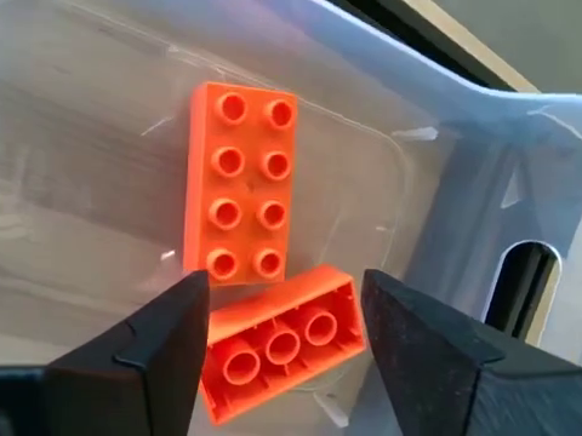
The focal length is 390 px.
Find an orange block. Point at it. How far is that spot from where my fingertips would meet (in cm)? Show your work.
Where the fingertips would meet: pixel (292, 285), depth ≈ 10.9 cm
Orange block: pixel (285, 333), depth ≈ 14.3 cm
Ahead = object depth − fingertip depth = 14.3 − 10.9 = 3.4 cm
Right of the fingertips ≈ 0.1 cm
Down from the fingertips ≈ 2.3 cm
Total distance = √(ahead² + right² + down²) = √(3.4² + 0.1² + 2.3²) = 4.1 cm
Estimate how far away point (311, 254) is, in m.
0.175
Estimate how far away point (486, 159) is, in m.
0.178
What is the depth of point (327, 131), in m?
0.167
